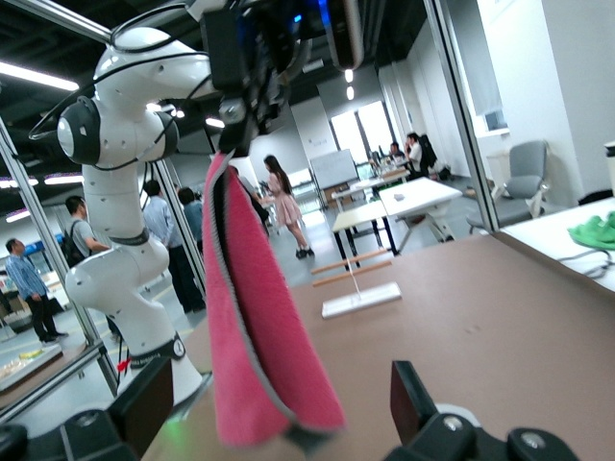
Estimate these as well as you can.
(1) Camera distance of the point at (278, 109), in centimeters? Tell me briefly.
Solution: 38.0 cm.
(2) Tell me how far it is between the point at (440, 428) and the point at (497, 235). I need it in centimeters. Tell me briefly.
Solution: Around 136.4 cm, point to point.
(3) So how far away from us is the point at (510, 371) in this picture, in centimeters? Tell me briefly.
Solution: Approximately 62.2 cm.
(4) At what distance from the camera does the point at (440, 428) appear, in centimeters? Answer in a sentence.
Solution: I'd estimate 10.2 cm.
